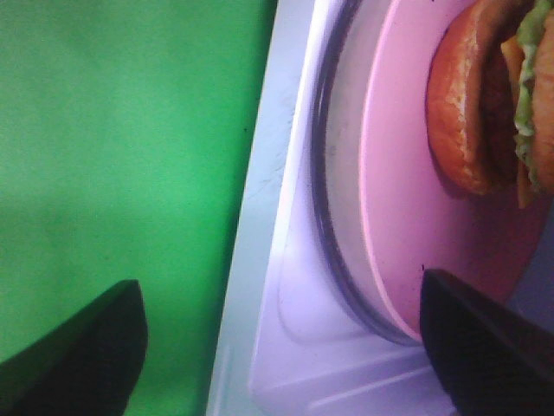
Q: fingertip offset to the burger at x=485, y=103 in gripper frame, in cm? Roughly 10.4 cm right, 3.6 cm up and 11.2 cm forward.
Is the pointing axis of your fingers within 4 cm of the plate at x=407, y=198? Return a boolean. false
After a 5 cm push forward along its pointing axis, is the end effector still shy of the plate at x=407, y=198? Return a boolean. true
